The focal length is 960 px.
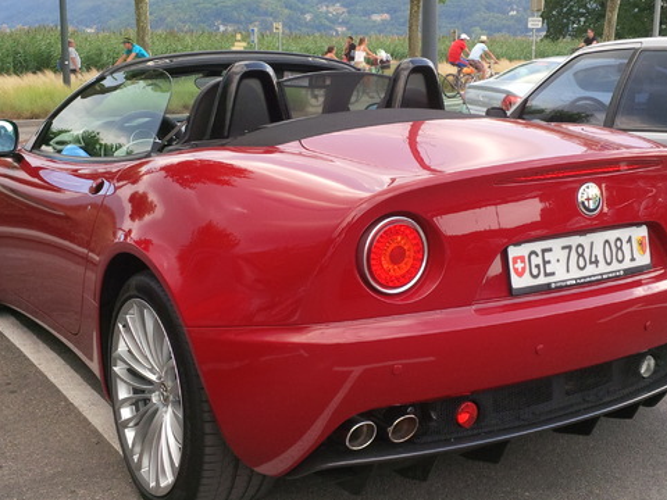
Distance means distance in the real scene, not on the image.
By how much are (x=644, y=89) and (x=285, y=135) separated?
3.19 meters

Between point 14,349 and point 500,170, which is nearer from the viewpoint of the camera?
point 500,170

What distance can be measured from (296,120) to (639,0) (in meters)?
65.0

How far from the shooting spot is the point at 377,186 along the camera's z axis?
94.5 inches

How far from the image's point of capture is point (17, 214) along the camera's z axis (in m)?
4.04

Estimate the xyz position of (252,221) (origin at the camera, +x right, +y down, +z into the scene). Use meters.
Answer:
(-0.21, -0.07, 2.48)

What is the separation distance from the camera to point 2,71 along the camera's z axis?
27.7 metres

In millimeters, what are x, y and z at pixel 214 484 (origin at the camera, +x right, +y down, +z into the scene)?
(-327, 646, 2654)

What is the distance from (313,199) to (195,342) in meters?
0.49

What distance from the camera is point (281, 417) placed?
2398 millimetres

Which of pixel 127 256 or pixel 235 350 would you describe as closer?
pixel 235 350

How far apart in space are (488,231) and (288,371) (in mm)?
637

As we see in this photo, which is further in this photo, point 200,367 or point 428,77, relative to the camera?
point 428,77

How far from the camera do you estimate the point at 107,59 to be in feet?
103

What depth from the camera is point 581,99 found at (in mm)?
5986

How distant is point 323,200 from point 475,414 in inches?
27.8

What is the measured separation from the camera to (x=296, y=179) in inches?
101

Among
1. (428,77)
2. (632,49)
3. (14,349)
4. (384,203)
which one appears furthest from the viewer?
(632,49)

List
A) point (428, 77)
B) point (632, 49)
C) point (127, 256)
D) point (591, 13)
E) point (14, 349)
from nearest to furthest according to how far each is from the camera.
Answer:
1. point (127, 256)
2. point (428, 77)
3. point (14, 349)
4. point (632, 49)
5. point (591, 13)

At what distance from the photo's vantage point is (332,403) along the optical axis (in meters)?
2.33

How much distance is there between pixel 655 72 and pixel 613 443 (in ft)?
9.24

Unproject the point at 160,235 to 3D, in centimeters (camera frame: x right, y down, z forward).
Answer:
(-49, -4, 271)

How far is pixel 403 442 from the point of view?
8.13ft
